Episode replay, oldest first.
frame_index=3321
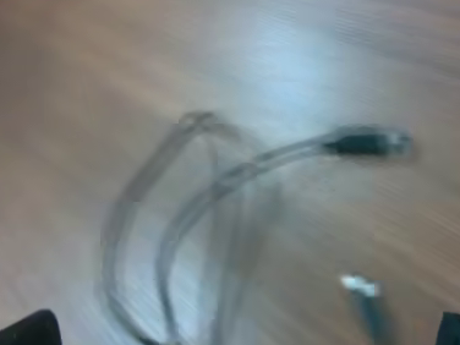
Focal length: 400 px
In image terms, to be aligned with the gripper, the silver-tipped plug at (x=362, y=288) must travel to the left.
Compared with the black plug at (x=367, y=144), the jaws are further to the left in the image.
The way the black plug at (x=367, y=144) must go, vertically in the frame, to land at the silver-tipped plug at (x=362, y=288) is down.
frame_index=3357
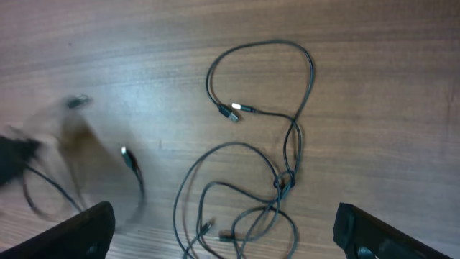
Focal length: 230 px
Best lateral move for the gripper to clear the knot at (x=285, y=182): left.
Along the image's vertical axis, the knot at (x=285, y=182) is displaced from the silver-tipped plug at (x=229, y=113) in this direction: down.
